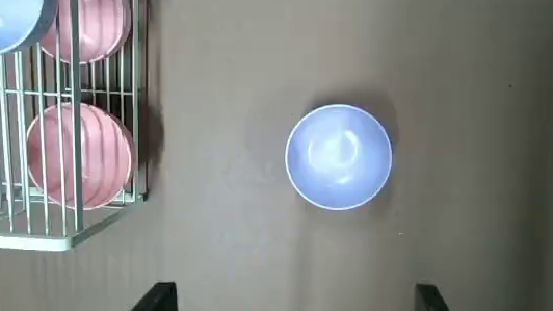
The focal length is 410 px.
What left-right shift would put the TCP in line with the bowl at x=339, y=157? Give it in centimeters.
2.8 centimeters right, approximately.
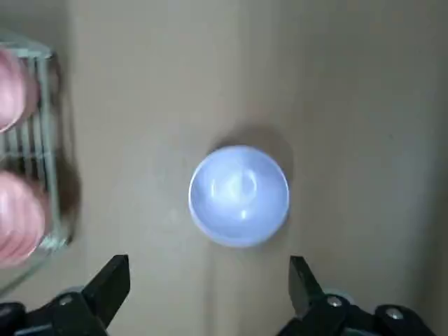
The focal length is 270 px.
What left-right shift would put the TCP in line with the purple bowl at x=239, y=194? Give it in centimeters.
2.6 centimeters right, approximately.
